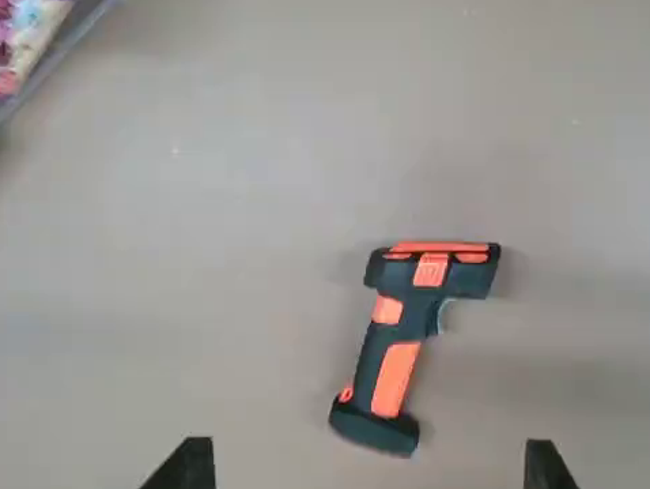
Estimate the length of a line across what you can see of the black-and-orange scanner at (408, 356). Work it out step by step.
Actual size ≈ 18.6 cm
Edge pixels: (385, 451), (438, 242)
Apparent size = √((438 − 385)² + (451 − 242)²) = 216 px
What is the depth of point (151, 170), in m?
0.470
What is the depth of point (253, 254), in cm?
47.1
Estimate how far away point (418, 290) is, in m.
0.416
